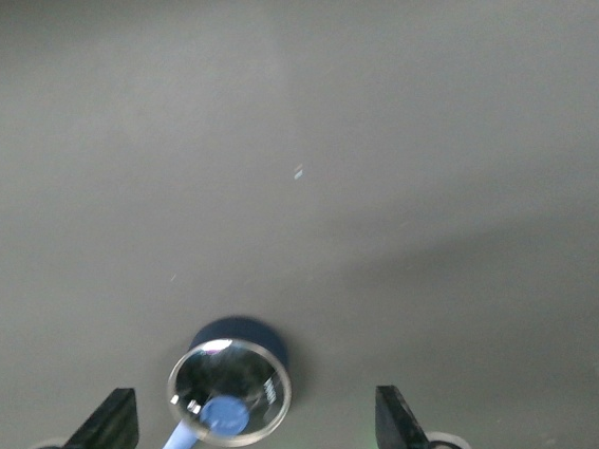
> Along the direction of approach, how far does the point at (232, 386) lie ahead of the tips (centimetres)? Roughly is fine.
39 cm.
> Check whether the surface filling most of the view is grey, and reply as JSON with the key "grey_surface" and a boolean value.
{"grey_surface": true}
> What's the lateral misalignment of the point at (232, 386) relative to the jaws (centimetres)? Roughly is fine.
Left by 6 cm.
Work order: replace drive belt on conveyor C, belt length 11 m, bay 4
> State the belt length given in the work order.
11 m
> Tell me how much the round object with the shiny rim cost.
Can't tell from the photo.
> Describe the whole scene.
A plain grey surface fills most of the view, with a few small pale marks on it. Near the bottom, left of centre, is a round, dark blue container-like object with a shiny rim and a light blue part inside it. Two dark gripper fingers show at the bottom edge.
